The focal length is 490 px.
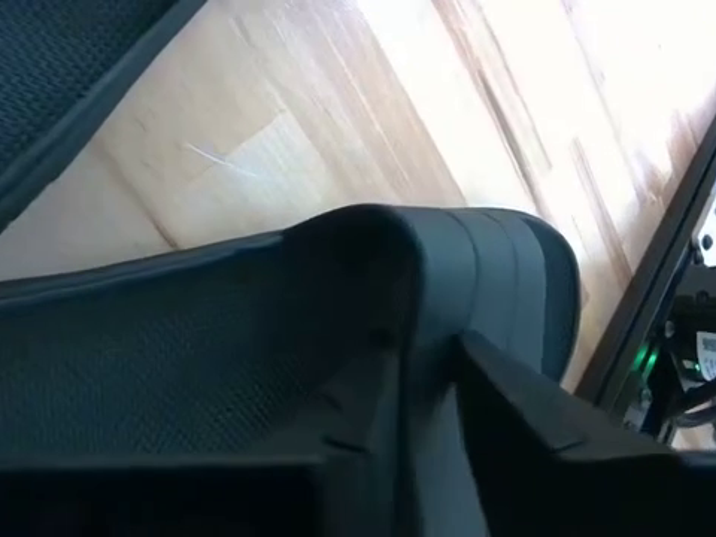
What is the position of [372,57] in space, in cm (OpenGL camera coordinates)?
(0.5, 7.0, -16.1)

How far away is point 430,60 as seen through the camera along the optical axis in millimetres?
177

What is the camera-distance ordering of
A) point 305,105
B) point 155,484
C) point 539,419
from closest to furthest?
1. point 155,484
2. point 539,419
3. point 305,105

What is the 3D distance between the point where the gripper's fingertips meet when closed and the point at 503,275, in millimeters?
26

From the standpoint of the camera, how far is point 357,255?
12.1 centimetres

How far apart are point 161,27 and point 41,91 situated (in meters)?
0.031

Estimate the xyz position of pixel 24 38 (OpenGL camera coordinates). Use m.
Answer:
(-0.069, 0.048, -0.103)

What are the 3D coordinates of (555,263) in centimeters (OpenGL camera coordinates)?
(6.3, 0.2, -15.0)

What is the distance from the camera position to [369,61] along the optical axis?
16.1cm

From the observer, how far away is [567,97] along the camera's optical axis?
0.759 ft

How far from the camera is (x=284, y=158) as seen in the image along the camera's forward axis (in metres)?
0.144

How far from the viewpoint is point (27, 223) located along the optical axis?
0.357 feet

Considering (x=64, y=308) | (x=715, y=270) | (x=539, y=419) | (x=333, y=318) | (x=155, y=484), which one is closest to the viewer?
(x=155, y=484)

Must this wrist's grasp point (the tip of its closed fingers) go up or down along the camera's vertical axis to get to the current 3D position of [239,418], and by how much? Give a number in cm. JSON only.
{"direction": "down", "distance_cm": 1.9}

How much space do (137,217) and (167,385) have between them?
0.041 metres

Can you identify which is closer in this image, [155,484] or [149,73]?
[155,484]

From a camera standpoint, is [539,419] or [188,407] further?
[188,407]

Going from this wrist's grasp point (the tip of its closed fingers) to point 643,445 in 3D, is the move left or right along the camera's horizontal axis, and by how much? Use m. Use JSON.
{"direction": "right", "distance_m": 0.018}

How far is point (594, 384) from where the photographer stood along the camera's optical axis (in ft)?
0.785

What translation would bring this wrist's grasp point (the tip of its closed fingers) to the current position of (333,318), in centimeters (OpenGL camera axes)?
(-2.4, 0.5, -1.8)

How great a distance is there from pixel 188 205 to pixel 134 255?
1.8 centimetres

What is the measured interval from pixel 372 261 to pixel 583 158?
17.6 cm

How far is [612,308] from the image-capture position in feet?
0.865

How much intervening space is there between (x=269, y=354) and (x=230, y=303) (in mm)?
16

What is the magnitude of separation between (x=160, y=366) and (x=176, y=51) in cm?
7.8

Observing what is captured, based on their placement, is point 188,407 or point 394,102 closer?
point 188,407

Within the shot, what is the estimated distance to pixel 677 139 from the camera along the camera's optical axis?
31.3 centimetres
